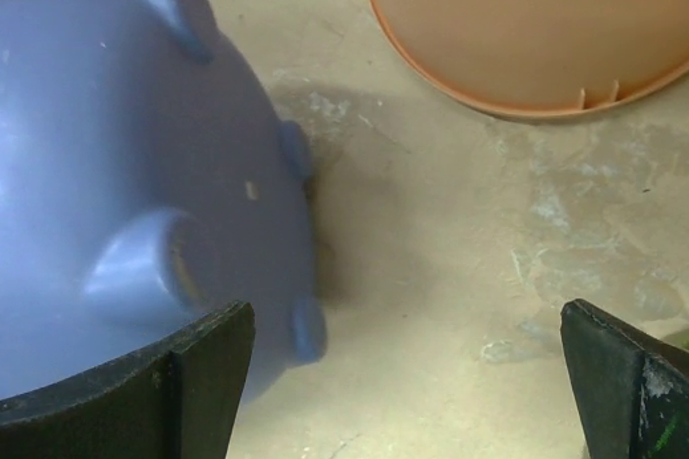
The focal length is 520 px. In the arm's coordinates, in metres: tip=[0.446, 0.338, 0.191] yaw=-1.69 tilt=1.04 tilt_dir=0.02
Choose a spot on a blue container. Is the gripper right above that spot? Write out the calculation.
Blue container: pixel (138, 236)
Where the gripper would land: (477, 319)
Error right in the picture ≈ -0.092 m
Error up in the picture ≈ 0.025 m
Picture right, in the arm's axes = (cos(yaw), sin(yaw)) = (cos(-1.69), sin(-1.69)) = (-0.119, -0.993)
Picture up, in the arm's axes = (-sin(yaw), cos(yaw)) = (0.993, -0.119)
Move = error right * picture right + error up * picture up = -0.092 * (-0.119, -0.993) + 0.025 * (0.993, -0.119) = (0.036, 0.088) m
New position = tip + move = (0.446, 0.338) + (0.036, 0.088) = (0.482, 0.426) m
Distance to move = sqrt(0.036^2 + 0.088^2) = 0.095 m
Lined up (within 0.02 m)? 0.095 >= 0.02, so no
